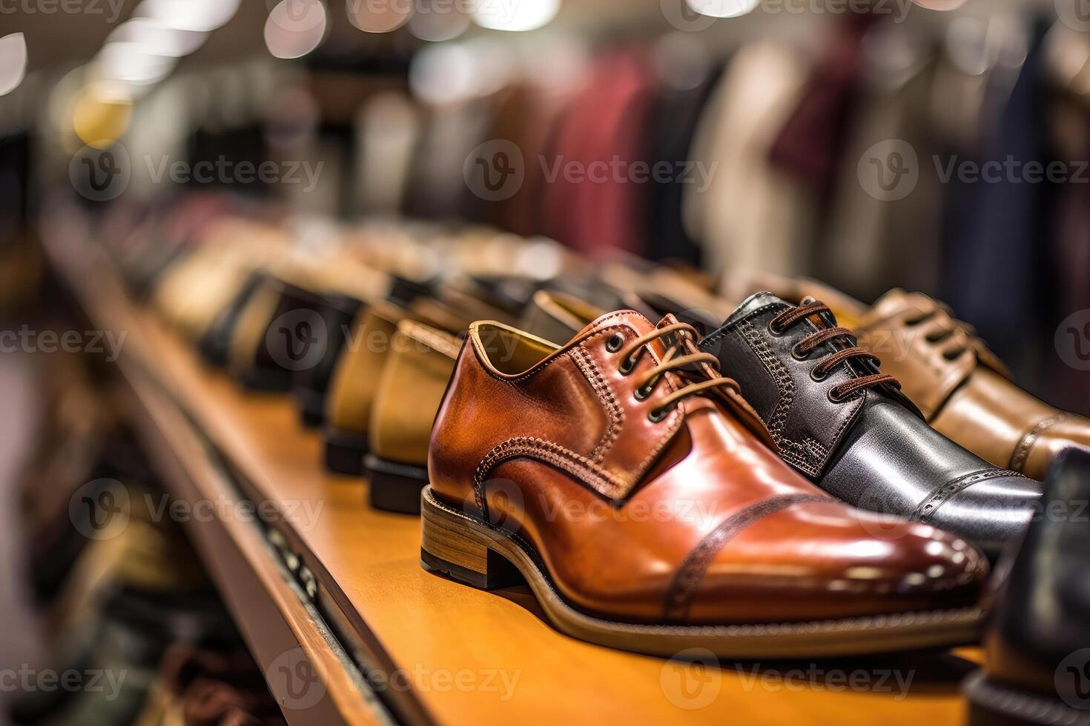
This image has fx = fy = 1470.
- how far is the black leather dress shoe seen at x=861, y=424 from the brown leather dress shoe seen at x=665, y=506 in real life
A) 61 mm
B) 32 mm
C) 116 mm
D) 17 mm
- C
- Calculate the distance from point x=754, y=513 to point x=874, y=430.
A) 62 mm
B) 88 mm
C) 124 mm
- B
- How far does the camera sit from point x=746, y=564?
A) 463 mm
B) 707 mm
- B
- Report the depth value at the black leather dress shoe seen at x=861, y=424.
A) 761 mm
B) 3339 mm
C) 1594 mm
- A
